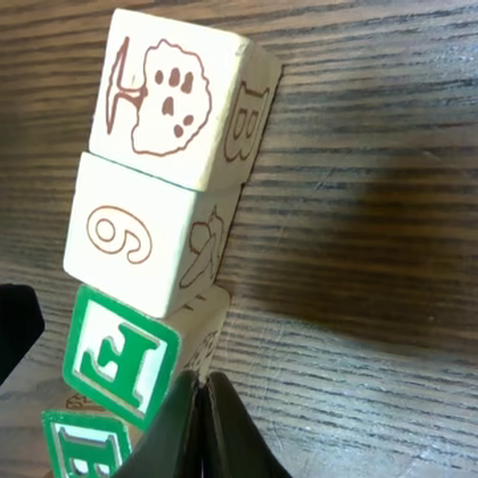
### From one position equally far from both, which of the printed symbol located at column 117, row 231 or the number block located at column 191, row 77 would still fit entirely in the frame at a tighter zoom?
the printed symbol

### Held at the same distance in front of a wrist camera, which would block less of the view, the number block located at column 191, row 77 or the printed symbol?
the printed symbol

### If the printed symbol slid into the number block located at column 191, row 77, which way would the number block located at column 191, row 77 get knocked from the camera's view, right or left?
right

### To find the printed symbol in a copy of this photo flipped top-to-bottom, should you look on the right or left?
left

